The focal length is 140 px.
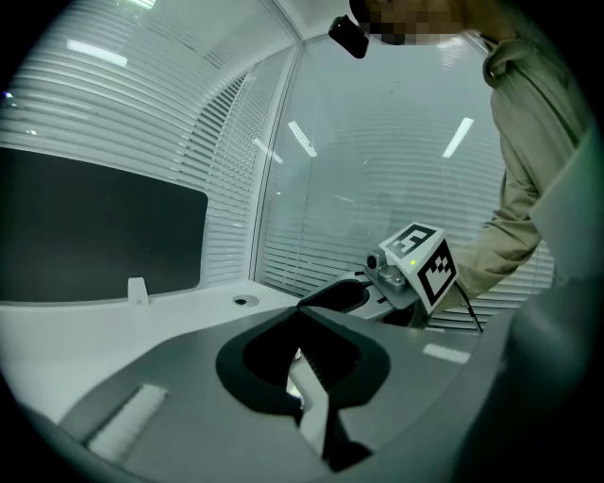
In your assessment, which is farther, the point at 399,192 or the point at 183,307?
the point at 399,192

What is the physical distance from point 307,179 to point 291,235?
0.663 ft

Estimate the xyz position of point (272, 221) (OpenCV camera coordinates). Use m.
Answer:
(-0.115, -0.072, 0.530)

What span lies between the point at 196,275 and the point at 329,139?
1.928 ft

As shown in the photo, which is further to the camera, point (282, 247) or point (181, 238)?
point (282, 247)

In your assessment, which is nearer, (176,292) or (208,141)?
(176,292)

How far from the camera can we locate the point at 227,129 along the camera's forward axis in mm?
355

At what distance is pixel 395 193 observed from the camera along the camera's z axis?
1.128 ft

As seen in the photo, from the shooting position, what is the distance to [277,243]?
0.515 metres

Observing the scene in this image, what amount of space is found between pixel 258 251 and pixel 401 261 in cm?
48.1

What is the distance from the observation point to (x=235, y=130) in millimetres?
380

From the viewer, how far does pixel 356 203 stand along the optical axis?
0.396 metres

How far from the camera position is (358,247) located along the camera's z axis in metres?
0.391

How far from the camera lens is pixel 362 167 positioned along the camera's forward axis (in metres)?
0.386

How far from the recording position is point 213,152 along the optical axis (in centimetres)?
33.7

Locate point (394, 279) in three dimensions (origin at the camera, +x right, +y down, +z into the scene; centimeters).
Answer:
(10.2, 4.4, 14.1)

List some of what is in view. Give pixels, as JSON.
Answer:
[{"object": "glass", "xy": [377, 179]}]

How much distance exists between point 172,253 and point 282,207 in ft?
1.215
